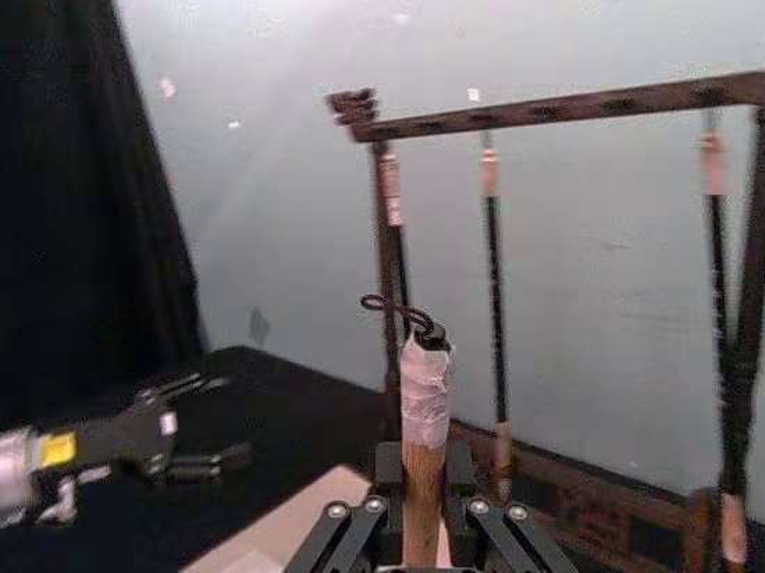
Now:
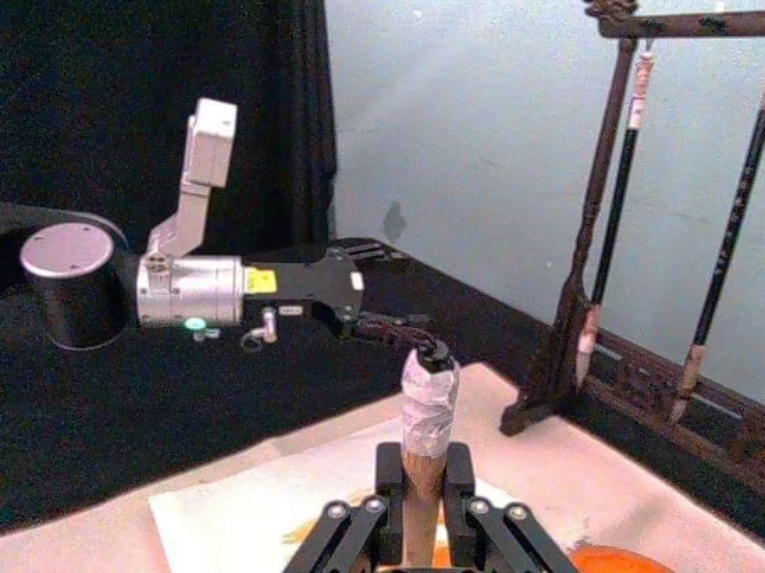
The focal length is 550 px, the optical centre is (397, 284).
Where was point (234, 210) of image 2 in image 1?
[90, 344]
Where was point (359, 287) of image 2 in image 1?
[170, 430]
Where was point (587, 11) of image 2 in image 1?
[340, 120]
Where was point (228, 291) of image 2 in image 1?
[10, 473]
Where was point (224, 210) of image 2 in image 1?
[79, 347]
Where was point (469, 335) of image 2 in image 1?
[331, 435]
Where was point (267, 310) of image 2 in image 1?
[65, 482]
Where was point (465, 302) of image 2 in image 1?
[331, 397]
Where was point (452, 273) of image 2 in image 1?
[319, 367]
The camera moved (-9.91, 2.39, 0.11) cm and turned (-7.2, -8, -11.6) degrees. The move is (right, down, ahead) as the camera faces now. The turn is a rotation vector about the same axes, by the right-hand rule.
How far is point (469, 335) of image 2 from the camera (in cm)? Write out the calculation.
Same point in image 1: (331, 435)
Lens distortion: small
With the camera's turn undone = (331, 435) rotated by (7.2, 8, 11.6) degrees = (387, 354)
Disparity in x = 387 − 469 = -82 px
Pixels from centre = 387 − 397 = -10 px
Depth = (focal length × move right − pixels from centre × move ahead) / disparity = (550 × (-9.91) − (-10) × 0.11) / (-82) = (-5450.5 − (-1.1)) / (-82) = -5449.4 / (-82) = 66.5 cm
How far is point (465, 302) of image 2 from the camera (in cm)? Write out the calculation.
Same point in image 1: (331, 397)
Lens distortion: small
With the camera's turn undone = (331, 397) rotated by (7.2, 8, 11.6) degrees = (394, 319)
Disparity in x = 394 − 465 = -71 px
Pixels from centre = 394 − 397 = -3 px
Depth = (focal length × move right − pixels from centre × move ahead) / disparity = (550 × (-9.91) − (-3) × 0.11) / (-71) = (-5450.5 − (-0.33)) / (-71) = -5450.17 / (-71) = 76.8 cm
